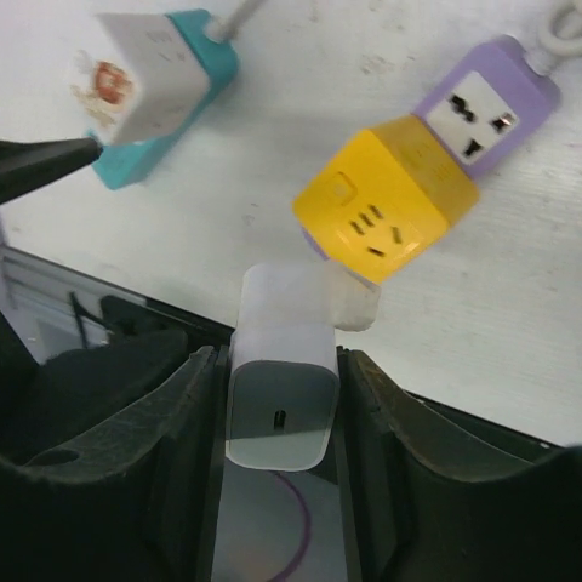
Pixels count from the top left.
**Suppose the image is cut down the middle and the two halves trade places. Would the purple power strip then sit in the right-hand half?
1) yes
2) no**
2) no

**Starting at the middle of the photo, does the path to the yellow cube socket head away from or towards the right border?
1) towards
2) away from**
1) towards

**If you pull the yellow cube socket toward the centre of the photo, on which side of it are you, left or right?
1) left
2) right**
1) left

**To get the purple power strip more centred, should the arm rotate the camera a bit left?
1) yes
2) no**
2) no

